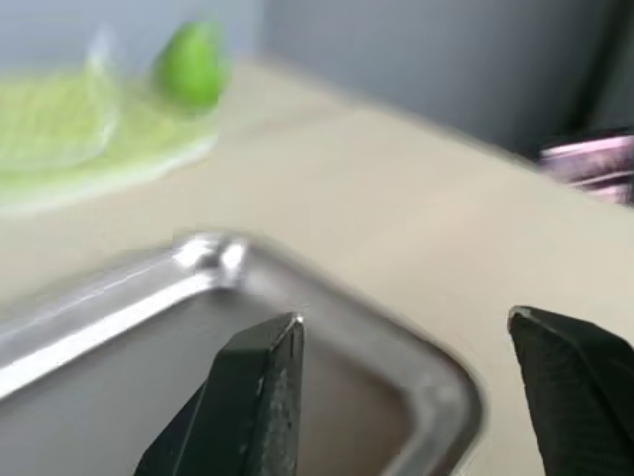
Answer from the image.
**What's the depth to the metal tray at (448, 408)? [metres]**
0.274 m

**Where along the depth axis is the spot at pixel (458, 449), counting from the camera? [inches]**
9.8 in

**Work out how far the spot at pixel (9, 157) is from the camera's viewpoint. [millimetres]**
458 mm

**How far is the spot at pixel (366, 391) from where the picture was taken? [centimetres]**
28.5 cm

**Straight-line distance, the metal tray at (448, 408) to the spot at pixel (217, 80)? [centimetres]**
41.1 cm

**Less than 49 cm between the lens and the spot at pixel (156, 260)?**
yes

